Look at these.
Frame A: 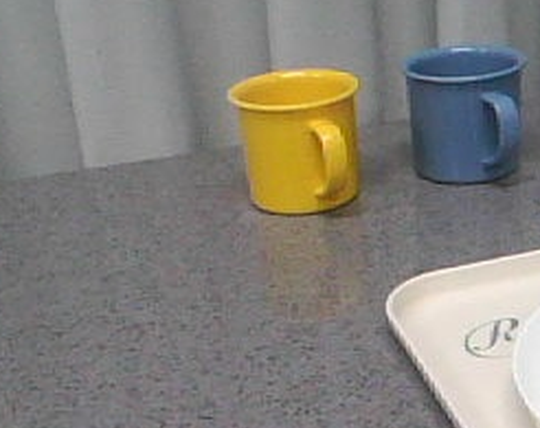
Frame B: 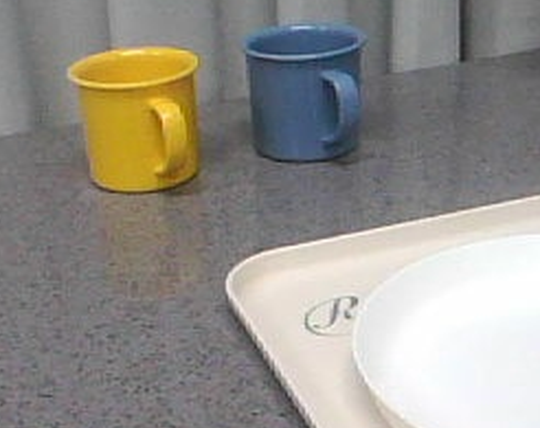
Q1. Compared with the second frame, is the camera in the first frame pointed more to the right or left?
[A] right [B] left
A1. B

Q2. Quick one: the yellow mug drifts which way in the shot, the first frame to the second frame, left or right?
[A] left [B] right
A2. A

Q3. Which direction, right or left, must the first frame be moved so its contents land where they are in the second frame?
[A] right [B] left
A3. B

